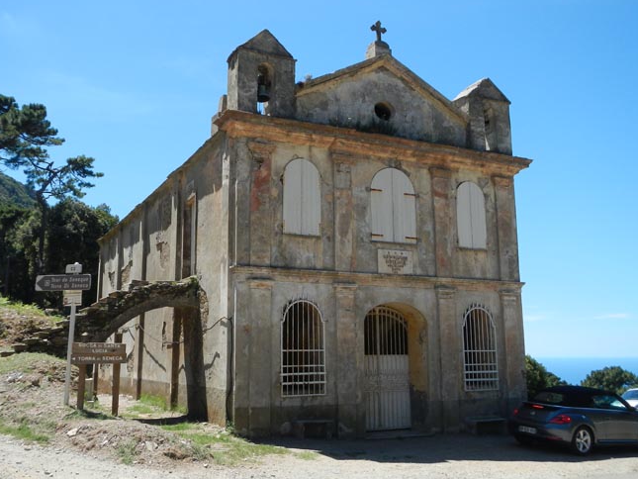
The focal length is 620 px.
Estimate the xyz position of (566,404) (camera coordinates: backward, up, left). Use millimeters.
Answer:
(-14217, -3660, -5497)

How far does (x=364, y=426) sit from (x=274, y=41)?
969cm

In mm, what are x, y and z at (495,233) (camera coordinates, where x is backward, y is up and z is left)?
(-17773, 187, -4953)

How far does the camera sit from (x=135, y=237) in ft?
78.7

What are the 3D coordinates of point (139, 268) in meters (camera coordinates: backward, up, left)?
(-22.62, -1.07, 6.57)

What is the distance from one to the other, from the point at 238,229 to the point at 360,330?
384 cm

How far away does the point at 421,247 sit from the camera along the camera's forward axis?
1645 cm

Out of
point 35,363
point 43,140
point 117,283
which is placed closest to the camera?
point 35,363

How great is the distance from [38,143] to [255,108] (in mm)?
31676

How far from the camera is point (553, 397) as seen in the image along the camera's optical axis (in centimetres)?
1451

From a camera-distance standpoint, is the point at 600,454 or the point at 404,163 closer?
the point at 600,454

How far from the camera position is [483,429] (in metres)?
16.3

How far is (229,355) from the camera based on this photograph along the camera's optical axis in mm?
13746

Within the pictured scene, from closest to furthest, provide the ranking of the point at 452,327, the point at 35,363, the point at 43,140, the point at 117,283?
the point at 35,363 → the point at 452,327 → the point at 117,283 → the point at 43,140

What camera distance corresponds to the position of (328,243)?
15180 mm

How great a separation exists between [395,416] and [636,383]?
34243 millimetres

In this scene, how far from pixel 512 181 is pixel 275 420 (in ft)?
32.3

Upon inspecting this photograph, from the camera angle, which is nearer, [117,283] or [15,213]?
[117,283]

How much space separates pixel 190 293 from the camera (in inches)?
632

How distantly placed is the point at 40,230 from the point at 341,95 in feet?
110

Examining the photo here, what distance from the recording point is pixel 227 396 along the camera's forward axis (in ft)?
44.6

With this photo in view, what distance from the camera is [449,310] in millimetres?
16449

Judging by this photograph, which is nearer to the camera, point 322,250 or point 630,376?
point 322,250
